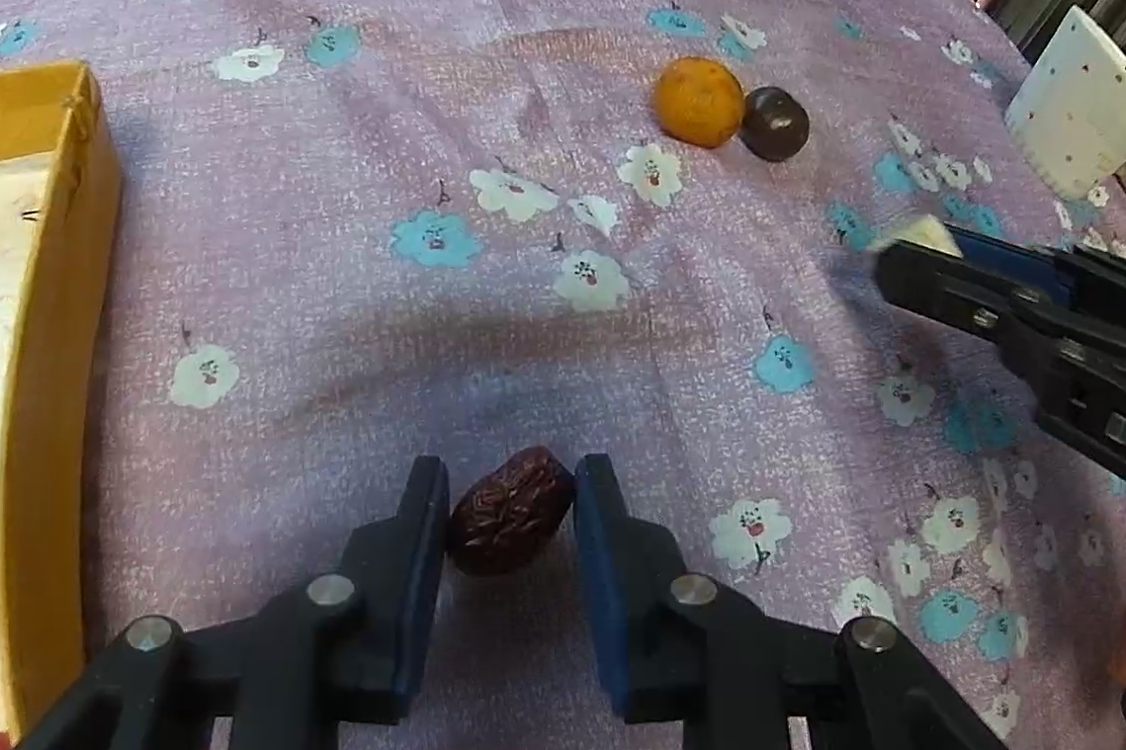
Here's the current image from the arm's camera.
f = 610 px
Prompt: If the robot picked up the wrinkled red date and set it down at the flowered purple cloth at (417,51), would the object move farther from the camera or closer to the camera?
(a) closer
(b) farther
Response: b

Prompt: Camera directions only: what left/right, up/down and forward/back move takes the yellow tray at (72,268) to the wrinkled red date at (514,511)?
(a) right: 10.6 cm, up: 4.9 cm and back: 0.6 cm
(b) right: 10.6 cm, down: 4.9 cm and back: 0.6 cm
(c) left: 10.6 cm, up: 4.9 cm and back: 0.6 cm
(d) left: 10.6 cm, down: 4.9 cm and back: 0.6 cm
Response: b

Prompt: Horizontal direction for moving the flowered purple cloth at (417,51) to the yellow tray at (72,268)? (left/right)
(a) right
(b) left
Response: b

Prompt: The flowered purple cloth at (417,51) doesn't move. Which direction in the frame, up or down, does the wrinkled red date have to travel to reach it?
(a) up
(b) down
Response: a

